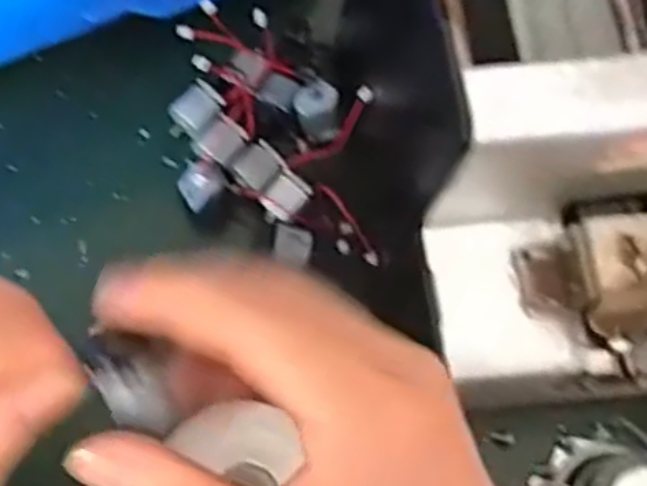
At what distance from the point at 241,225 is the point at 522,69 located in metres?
0.161

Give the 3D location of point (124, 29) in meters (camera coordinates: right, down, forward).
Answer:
(-0.095, -0.102, 0.404)

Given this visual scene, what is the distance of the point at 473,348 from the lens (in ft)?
0.977

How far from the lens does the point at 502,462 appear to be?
1.213ft

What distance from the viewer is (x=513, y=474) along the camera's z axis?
0.368 meters

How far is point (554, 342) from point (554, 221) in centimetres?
4.3

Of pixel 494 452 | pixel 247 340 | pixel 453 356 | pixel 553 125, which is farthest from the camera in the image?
pixel 494 452

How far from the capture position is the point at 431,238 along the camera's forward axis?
0.306m

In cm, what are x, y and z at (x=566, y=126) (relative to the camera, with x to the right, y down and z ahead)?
(6.8, -3.3, 26.1)

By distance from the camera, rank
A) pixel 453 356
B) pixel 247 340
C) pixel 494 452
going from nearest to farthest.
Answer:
pixel 247 340 → pixel 453 356 → pixel 494 452

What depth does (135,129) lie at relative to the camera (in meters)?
0.395

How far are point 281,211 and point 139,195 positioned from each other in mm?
67

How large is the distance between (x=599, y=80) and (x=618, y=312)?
82 millimetres

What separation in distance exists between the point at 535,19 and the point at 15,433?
21.0 centimetres

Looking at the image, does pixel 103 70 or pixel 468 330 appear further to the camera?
pixel 103 70

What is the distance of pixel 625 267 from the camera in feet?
0.954

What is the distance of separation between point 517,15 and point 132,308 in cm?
17.5

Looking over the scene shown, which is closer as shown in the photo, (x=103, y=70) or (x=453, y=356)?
(x=453, y=356)

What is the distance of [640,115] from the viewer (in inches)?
10.29

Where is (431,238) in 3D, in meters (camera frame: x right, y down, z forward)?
(0.036, -0.001, 0.306)

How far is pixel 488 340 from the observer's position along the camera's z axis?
299 mm

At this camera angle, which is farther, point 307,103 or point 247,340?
point 307,103

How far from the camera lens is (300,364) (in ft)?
0.593
